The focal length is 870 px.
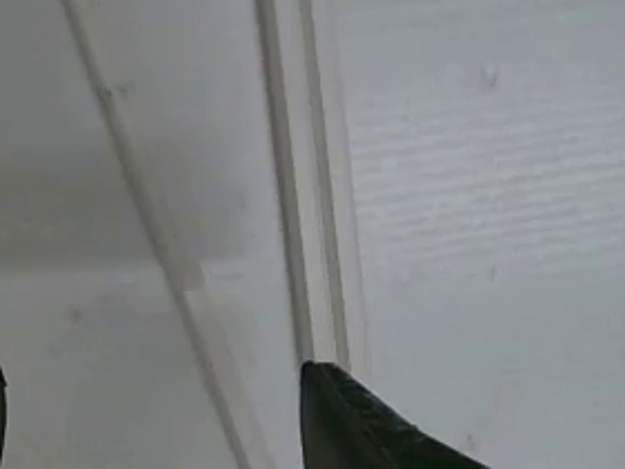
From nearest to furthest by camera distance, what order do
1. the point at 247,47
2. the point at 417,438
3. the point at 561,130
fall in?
1. the point at 417,438
2. the point at 247,47
3. the point at 561,130

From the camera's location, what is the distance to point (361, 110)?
16.5cm

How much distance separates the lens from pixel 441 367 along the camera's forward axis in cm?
19.5

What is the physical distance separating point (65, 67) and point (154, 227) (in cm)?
3.5

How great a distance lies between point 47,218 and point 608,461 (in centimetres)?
14.5

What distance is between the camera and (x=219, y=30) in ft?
0.502

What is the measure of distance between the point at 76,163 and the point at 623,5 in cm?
10.3

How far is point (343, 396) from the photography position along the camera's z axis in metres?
0.123

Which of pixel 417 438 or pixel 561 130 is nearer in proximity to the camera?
pixel 417 438

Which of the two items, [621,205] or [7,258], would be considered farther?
[621,205]

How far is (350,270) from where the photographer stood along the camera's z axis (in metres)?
0.179

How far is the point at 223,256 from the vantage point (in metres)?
0.172

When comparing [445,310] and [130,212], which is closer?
[130,212]

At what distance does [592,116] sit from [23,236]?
11.1cm

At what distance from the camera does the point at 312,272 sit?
0.178 meters

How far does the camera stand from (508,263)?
187 millimetres

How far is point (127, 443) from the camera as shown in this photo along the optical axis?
0.611 ft

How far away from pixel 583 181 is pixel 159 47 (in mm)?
88

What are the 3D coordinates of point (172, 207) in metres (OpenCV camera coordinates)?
(-0.027, -0.005, 0.165)

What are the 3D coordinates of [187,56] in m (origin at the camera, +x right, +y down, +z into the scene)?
(-0.022, -0.031, 0.154)

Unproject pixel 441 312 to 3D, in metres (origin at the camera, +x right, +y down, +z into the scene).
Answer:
(0.026, 0.017, 0.189)

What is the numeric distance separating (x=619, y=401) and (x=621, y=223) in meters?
0.046

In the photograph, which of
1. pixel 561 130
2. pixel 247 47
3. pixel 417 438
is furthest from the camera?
pixel 561 130
